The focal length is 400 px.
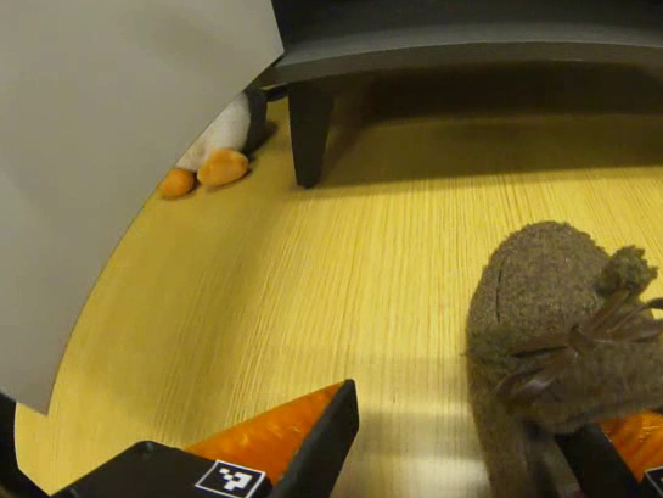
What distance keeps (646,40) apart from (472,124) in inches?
7.76

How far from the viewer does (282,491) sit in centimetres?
8.5

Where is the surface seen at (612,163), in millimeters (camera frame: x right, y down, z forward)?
(227, -80, 251)

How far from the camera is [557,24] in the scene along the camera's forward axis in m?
0.204

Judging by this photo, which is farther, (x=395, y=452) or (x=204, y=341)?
(x=204, y=341)

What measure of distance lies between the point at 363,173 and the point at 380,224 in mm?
76

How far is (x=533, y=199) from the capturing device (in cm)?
25.5

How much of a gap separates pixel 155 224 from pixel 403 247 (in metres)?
0.271

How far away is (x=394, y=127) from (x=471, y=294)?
23.8 cm

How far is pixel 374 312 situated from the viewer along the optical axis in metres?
0.237

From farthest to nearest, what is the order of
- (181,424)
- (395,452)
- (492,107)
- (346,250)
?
(492,107)
(346,250)
(181,424)
(395,452)

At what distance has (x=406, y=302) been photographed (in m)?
0.233

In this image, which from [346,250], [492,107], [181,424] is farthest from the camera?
[492,107]

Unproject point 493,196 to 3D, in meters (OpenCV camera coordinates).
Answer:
(0.120, -0.045, 0.271)

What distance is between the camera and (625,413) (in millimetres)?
94

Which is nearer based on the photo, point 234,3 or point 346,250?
point 234,3

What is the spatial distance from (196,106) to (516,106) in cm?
32.7

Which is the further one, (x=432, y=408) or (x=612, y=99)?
(x=612, y=99)

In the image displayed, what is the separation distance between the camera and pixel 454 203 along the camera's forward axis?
10.99 inches

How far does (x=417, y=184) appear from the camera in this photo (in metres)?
0.307

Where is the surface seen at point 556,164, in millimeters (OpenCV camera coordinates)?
(181, -79, 272)

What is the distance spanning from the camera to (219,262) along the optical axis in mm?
315
